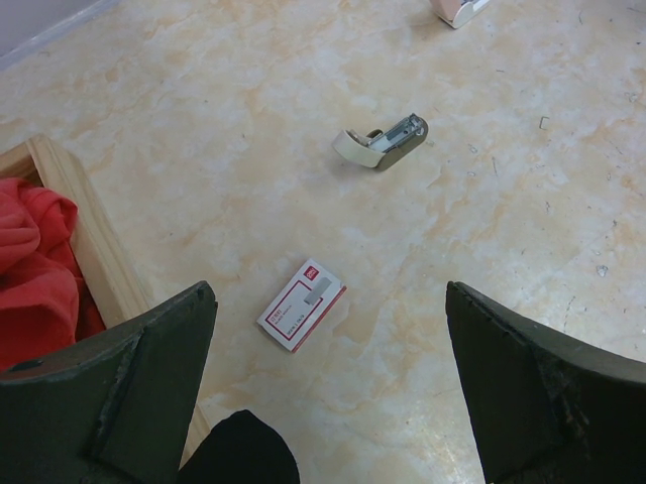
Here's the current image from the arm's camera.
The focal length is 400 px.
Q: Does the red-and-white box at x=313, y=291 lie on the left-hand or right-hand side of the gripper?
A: left
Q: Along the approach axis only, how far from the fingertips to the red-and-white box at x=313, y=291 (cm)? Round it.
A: 9 cm
